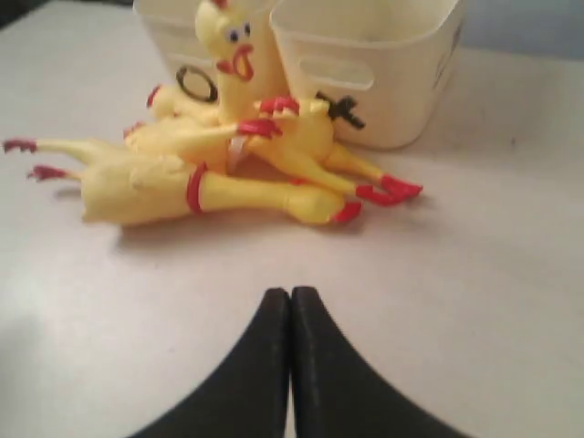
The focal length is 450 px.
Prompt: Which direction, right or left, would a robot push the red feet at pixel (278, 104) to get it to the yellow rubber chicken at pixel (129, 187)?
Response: left

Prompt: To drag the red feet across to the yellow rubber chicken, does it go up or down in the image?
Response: down

